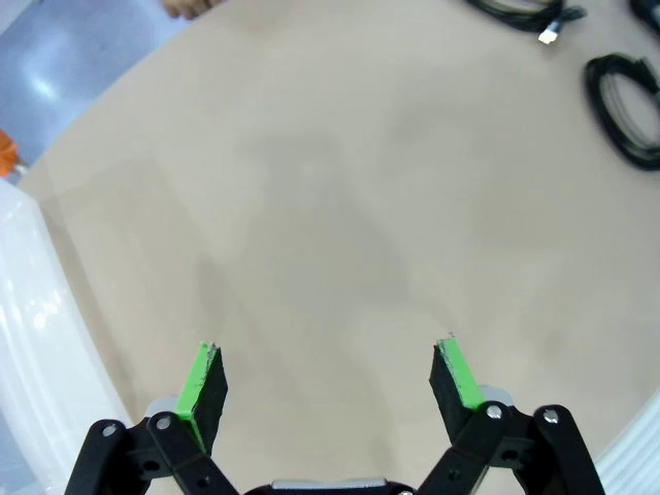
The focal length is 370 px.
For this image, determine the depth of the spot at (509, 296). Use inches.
10.6
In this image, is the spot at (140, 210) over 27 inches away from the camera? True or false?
False
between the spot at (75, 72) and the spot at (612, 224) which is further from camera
spot at (75, 72)
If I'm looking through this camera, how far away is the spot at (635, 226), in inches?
10.4
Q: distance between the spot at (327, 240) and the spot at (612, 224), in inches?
10.1
